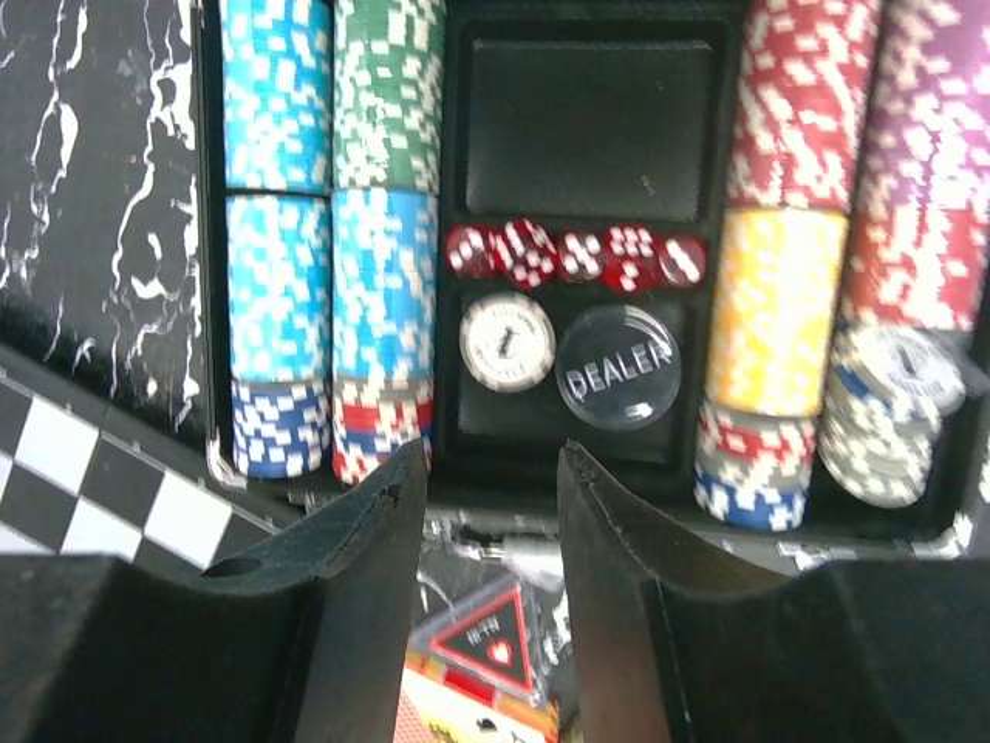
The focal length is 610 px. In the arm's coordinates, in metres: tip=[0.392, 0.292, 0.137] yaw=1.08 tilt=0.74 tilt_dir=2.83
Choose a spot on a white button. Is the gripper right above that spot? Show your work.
White button: at (506, 341)
Spot straight below the gripper: (533, 388)
Offset right in the picture ≈ -0.012 m
Offset up in the picture ≈ 0.020 m
Picture right, in the arm's axes = (cos(yaw), sin(yaw)) = (cos(1.08), sin(1.08)) = (0.471, 0.882)
Picture up, in the arm's axes = (-sin(yaw), cos(yaw)) = (-0.882, 0.471)
Move = offset right · picture right + offset up · picture up = -0.012 · (0.471, 0.882) + 0.020 · (-0.882, 0.471) = (-0.023, -0.001) m
Goal = tip + move = (0.392, 0.292) + (-0.023, -0.001) = (0.369, 0.291) m
Distance to move = √((-0.023)² + (-0.001)²) = 0.023 m
Lined up (within 0.02 m)? 0.023 ≥ 0.02, so no
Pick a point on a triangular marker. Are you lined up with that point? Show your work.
Triangular marker: at (497, 641)
Spot straight below the gripper: (533, 388)
Offset right in the picture ≈ -0.016 m
Offset up in the picture ≈ -0.121 m
Picture right, in the arm's axes = (cos(yaw), sin(yaw)) = (cos(1.08), sin(1.08)) = (0.471, 0.882)
Picture up, in the arm's axes = (-sin(yaw), cos(yaw)) = (-0.882, 0.471)
Move = offset right · picture right + offset up · picture up = -0.016 · (0.471, 0.882) + (-0.121) · (-0.882, 0.471) = (0.099, -0.071) m
Goal = tip + move = (0.392, 0.292) + (0.099, -0.071) = (0.491, 0.221) m
Distance to move = √(0.099² + (-0.071)²) = 0.122 m
Lined up (within 0.02 m)? 0.122 ≥ 0.02, so no
